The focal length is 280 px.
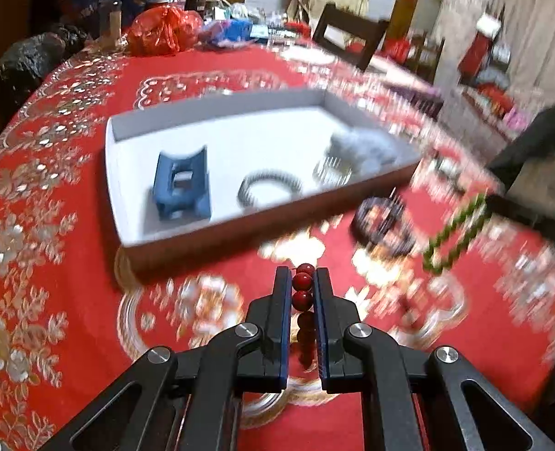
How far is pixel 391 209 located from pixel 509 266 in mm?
172

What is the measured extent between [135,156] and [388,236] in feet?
0.93

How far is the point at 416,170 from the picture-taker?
35.1cm

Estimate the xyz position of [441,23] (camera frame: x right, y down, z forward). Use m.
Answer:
(1.994, -2.501, 2.387)

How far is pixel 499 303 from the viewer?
21.3cm

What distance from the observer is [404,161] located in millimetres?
339

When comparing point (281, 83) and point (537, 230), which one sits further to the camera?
point (281, 83)

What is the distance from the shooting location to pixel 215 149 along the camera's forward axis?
31.4cm

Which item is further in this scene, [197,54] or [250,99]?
[197,54]

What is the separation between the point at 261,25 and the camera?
0.89 m

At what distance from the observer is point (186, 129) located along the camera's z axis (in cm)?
33.6

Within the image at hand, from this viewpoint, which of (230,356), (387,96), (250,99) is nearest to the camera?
(230,356)

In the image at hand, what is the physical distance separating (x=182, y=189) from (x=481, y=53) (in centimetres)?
362.8

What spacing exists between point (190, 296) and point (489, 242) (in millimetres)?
329

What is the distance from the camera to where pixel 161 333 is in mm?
170

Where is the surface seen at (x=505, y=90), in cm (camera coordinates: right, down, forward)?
(250.3, -147.7, 210.3)

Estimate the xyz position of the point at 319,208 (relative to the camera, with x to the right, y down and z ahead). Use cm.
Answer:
(3.9, -1.6, 26.3)

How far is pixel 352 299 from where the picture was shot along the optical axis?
0.681ft

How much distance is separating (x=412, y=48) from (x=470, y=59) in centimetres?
74.2

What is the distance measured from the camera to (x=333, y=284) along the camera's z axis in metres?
0.21

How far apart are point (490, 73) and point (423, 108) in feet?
5.52

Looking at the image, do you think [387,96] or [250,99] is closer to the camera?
[250,99]

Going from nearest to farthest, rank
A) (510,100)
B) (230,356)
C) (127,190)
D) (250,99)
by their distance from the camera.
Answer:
(230,356) < (127,190) < (250,99) < (510,100)
